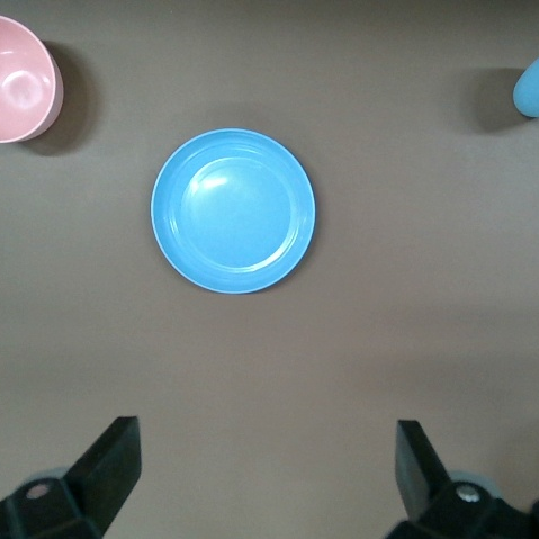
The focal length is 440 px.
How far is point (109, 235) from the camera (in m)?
0.555
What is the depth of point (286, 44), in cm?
52.4
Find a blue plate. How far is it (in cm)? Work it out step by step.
Pixel: (234, 210)
Edge pixels: (233, 128), (233, 293)
Size in pixels = 293 - 128 = 165 px
Actual size ~ 19.9 cm
Depth = focal length * actual size / size in pixels = 440 * 19.9 / 165 = 53.1 cm
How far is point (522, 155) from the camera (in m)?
0.540
